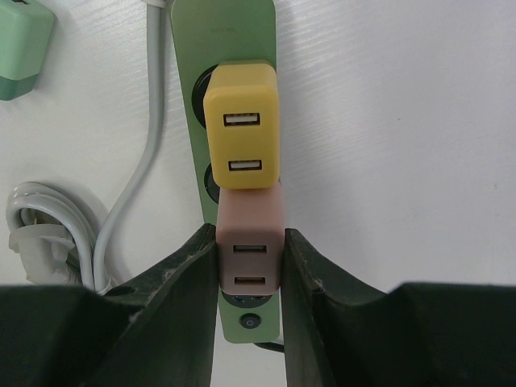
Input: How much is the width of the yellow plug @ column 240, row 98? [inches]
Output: ~1.0 inches.
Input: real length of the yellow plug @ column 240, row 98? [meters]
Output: ~0.050 meters.
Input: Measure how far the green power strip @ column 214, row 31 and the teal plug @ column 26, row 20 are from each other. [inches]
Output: ~3.2 inches.
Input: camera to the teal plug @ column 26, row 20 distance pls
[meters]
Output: ~0.135 meters.
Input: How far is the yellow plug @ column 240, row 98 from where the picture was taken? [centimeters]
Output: ~10.3 centimeters.
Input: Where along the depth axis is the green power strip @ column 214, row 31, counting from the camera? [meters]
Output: ~0.134 meters.
